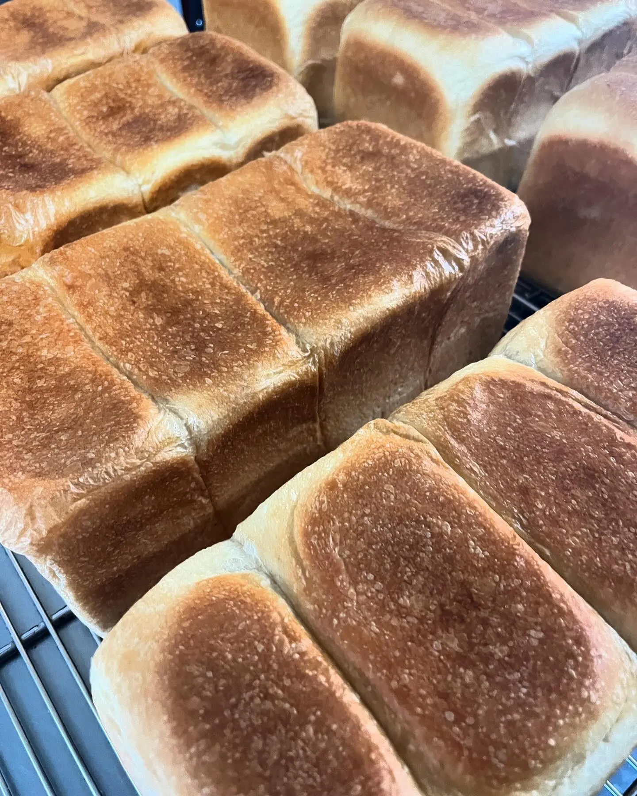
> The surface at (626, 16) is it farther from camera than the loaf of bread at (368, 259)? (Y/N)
Y.
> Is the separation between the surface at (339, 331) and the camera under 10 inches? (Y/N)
N.
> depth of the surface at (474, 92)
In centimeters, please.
50.7 centimeters.
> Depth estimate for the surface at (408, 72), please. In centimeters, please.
53.3 centimeters.
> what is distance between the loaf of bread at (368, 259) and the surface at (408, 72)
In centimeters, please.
17.5 centimeters.
